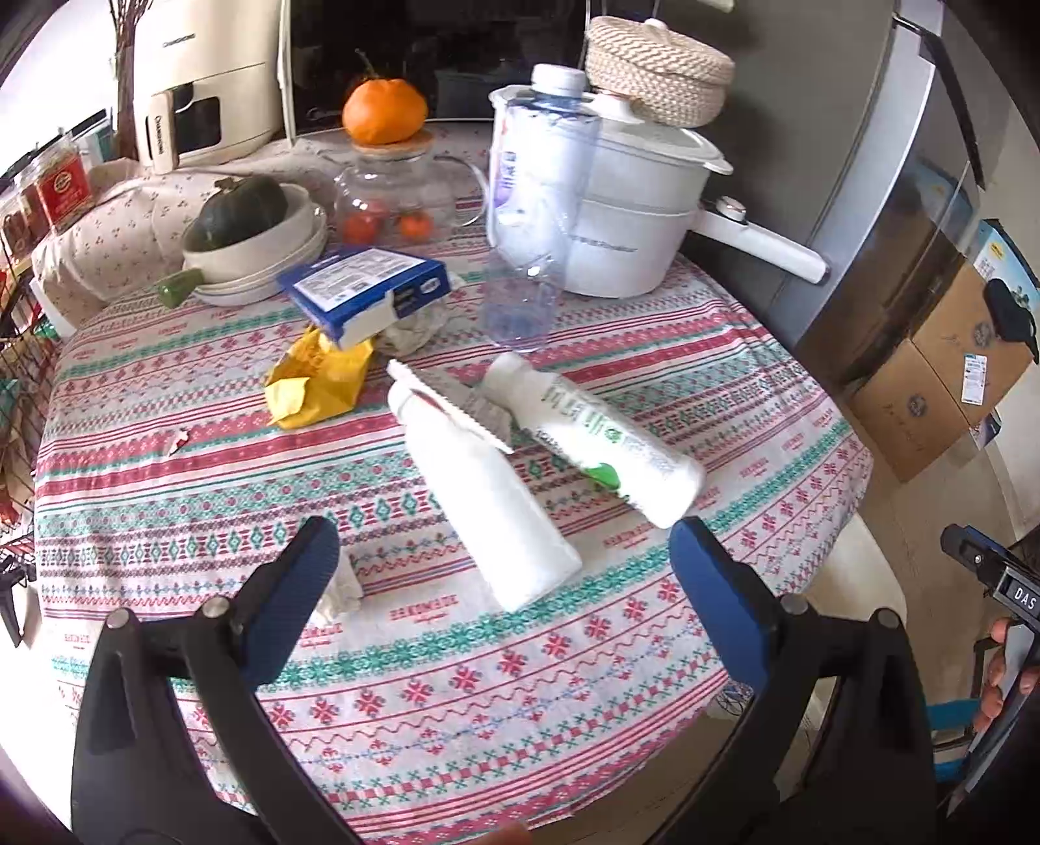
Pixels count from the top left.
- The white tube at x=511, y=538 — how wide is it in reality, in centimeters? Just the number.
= 4.6
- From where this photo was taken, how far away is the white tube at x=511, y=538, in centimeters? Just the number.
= 20.2
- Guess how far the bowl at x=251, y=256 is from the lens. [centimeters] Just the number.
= 29.0
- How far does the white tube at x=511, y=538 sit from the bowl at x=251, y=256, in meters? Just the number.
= 0.322
